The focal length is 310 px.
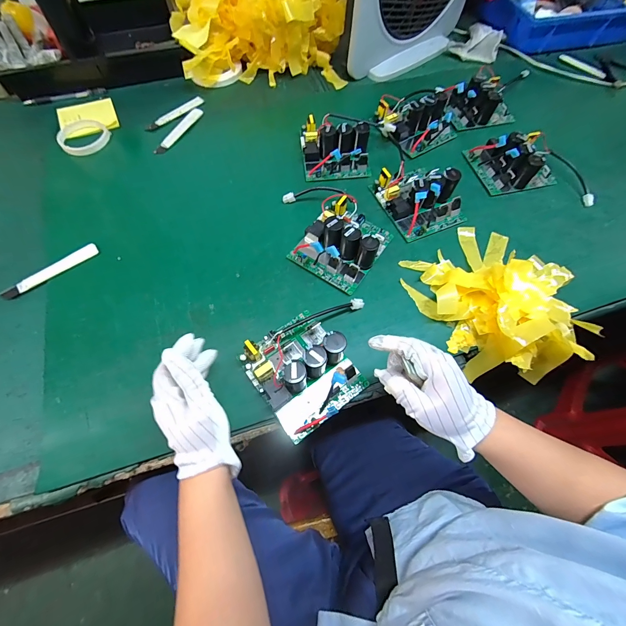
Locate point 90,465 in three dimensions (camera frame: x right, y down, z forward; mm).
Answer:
(-260, 178, 358)

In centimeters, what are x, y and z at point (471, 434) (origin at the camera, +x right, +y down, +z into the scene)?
(15.6, 11.9, 30.1)

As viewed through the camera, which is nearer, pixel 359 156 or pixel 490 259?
pixel 490 259

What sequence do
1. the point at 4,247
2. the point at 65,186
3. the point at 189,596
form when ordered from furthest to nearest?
the point at 65,186, the point at 4,247, the point at 189,596

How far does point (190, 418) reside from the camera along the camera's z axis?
0.289 metres

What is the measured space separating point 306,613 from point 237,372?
294mm

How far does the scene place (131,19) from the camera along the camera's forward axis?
2.129ft

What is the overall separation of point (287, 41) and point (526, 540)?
88.2 cm

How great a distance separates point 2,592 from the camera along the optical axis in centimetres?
83.9

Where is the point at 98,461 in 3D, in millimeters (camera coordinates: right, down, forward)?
(-253, 175, 362)

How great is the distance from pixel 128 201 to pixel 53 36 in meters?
0.425

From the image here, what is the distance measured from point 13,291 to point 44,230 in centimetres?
11.4

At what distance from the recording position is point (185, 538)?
0.283 m

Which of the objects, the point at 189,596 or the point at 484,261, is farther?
the point at 484,261

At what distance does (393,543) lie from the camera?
1.221 ft

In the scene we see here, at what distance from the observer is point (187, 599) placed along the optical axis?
0.873 feet

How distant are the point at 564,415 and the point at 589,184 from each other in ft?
2.451

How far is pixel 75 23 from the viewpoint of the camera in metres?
0.611

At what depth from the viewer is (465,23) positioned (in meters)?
0.818

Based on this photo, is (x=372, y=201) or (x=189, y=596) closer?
(x=189, y=596)

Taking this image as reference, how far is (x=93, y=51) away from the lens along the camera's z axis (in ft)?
2.149

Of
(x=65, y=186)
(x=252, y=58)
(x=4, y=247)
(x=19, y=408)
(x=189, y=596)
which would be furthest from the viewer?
(x=252, y=58)

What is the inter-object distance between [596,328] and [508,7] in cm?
83.5
